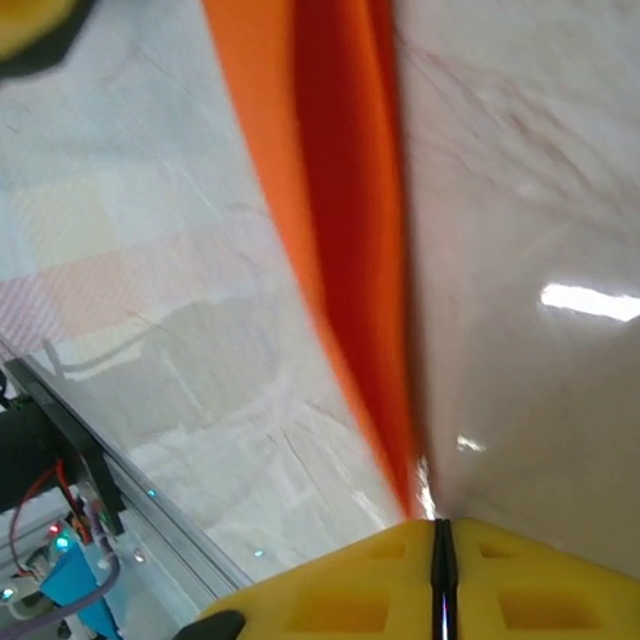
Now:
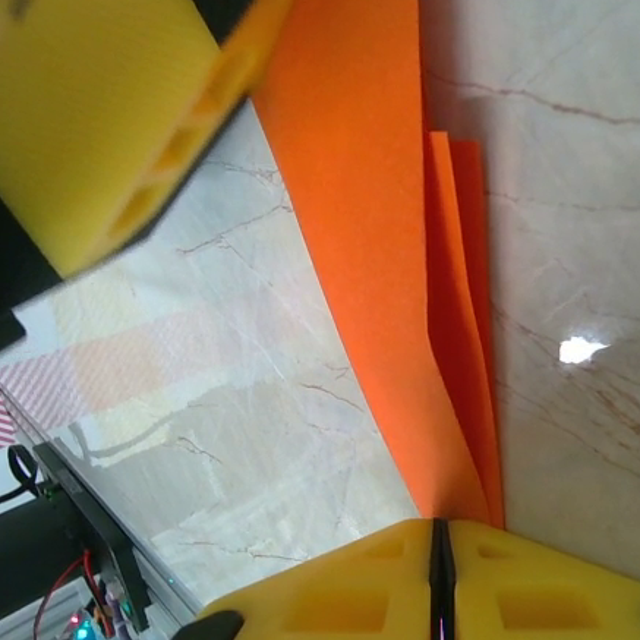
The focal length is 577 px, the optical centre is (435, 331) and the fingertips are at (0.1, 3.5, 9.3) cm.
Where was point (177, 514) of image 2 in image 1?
[153, 427]
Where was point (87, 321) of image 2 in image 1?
[51, 237]
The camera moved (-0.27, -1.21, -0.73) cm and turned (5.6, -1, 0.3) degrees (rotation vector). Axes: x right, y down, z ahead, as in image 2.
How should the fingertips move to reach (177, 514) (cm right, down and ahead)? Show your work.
In image 1: (153, 427)
Lens distortion: small
Corrected for the turn = (153, 427) rotated by (-5.6, 1, -0.3) degrees = (160, 487)
Parallax in y = 487 - 514 = -27 px
Pixels from centre = 487 - 331 = 156 px
Depth = (focal length * move down - pixels from centre * move ahead) / parallax = (577 * (-1.21) - 156 * (-0.73)) / (-27) = (-698.17 - (-113.88)) / (-27) = -584.29 / (-27) = 21.6 cm
Right of the camera = (x - centre x) * depth / focal length = (177 - 435) * 21.6 / 577 = -9.7 cm
Down from the camera = (y - centre y) * depth / focal length = (514 - 331) * 21.6 / 577 = 6.9 cm
From the fingertips = (right, down, depth) - fingertips = (-9.7, 6.9, 21.6) - (0.1, 3.5, 9.3) = (-9.8, 3.4, 12.3) cm
Would closing now pinch that exact spot? no
